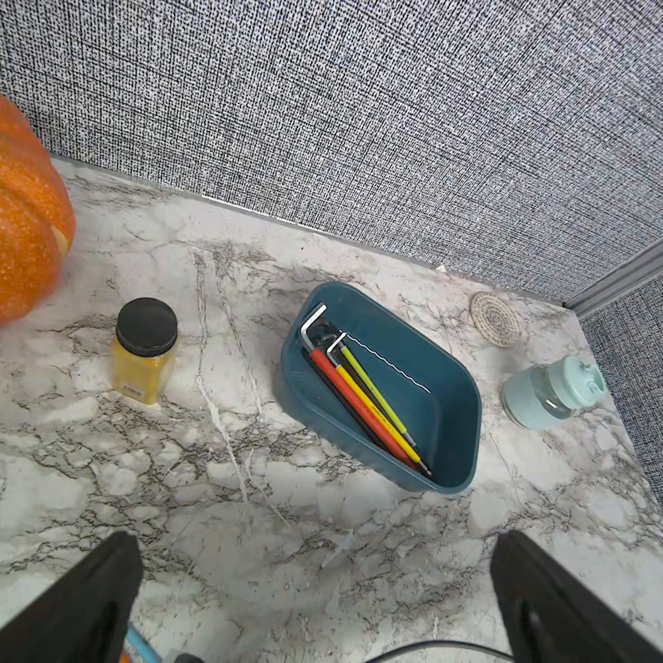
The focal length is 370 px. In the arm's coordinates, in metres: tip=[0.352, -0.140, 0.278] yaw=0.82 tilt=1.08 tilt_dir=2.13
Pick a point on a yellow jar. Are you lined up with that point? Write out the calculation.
Yellow jar: at (145, 335)
Where the gripper would land if it went straight down: (171, 570)
Error right in the picture ≈ -0.057 m
Error up in the picture ≈ 0.139 m
Picture right, in the arm's axes = (cos(yaw), sin(yaw)) = (cos(0.82), sin(0.82)) = (0.682, 0.731)
Picture up, in the arm's axes = (-sin(yaw), cos(yaw)) = (-0.731, 0.682)
Move = error right × picture right + error up × picture up = -0.057 × (0.682, 0.731) + 0.139 × (-0.731, 0.682) = (-0.140, 0.053) m
Target = tip + move = (0.352, -0.140) + (-0.140, 0.053) = (0.212, -0.087) m
Length of the move = √((-0.140)² + 0.053²) = 0.150 m
Lined up (within 0.02 m)? 0.150 ≥ 0.02, so no
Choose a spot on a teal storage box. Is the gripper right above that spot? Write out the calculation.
Teal storage box: at (439, 408)
Where the gripper would land if it went straight down: (171, 570)
Error right in the picture ≈ 0.307 m
Error up in the picture ≈ 0.174 m
Picture right, in the arm's axes = (cos(yaw), sin(yaw)) = (cos(0.82), sin(0.82)) = (0.682, 0.731)
Picture up, in the arm's axes = (-sin(yaw), cos(yaw)) = (-0.731, 0.682)
Move = error right × picture right + error up × picture up = 0.307 × (0.682, 0.731) + 0.174 × (-0.731, 0.682) = (0.082, 0.343) m
Target = tip + move = (0.352, -0.140) + (0.082, 0.343) = (0.434, 0.203) m
Length of the move = √(0.082² + 0.343²) = 0.353 m
Lined up (within 0.02 m)? 0.353 ≥ 0.02, so no
